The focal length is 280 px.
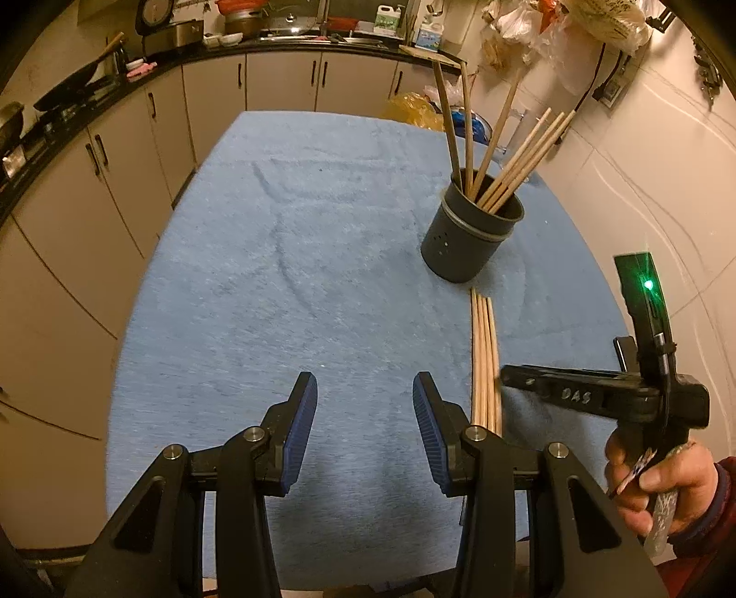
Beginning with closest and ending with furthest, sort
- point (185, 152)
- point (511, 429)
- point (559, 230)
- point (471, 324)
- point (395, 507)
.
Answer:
point (395, 507)
point (511, 429)
point (471, 324)
point (559, 230)
point (185, 152)

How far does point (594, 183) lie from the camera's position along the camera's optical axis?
48.6cm

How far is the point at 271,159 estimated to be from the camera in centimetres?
36.0

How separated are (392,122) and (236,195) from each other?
391mm

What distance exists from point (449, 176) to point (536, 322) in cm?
27.8

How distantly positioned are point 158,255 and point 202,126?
145.0 centimetres

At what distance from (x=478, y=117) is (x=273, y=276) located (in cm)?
98.0

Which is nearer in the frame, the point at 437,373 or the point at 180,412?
the point at 180,412

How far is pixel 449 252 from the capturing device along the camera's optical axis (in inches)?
10.70

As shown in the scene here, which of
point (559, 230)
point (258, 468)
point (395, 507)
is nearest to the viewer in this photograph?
point (258, 468)

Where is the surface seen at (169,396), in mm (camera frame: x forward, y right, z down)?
(179, -158, 72)

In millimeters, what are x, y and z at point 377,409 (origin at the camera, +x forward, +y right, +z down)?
(212, 9, 81)

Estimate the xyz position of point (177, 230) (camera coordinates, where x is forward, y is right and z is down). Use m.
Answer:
(0.263, -0.215, -0.087)

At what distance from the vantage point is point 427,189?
387 mm

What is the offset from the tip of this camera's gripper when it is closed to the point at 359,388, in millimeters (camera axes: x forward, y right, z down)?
(88, -4, 30)

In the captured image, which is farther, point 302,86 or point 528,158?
point 302,86

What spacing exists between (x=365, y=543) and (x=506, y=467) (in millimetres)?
161

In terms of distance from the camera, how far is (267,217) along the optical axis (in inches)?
11.69

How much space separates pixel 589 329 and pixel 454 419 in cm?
36.7

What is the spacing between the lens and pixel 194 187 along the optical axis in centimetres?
30.5

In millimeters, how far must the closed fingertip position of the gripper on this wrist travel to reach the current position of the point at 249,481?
79

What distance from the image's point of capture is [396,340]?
24.8 cm

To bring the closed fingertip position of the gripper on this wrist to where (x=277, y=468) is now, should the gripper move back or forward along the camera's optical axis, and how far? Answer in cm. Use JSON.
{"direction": "back", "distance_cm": 6.4}

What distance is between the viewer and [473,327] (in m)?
0.271

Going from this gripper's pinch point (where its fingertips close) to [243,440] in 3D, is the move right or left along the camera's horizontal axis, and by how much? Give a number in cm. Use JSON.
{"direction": "left", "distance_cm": 3.7}

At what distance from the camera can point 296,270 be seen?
10.50 inches

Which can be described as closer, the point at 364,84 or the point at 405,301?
the point at 405,301
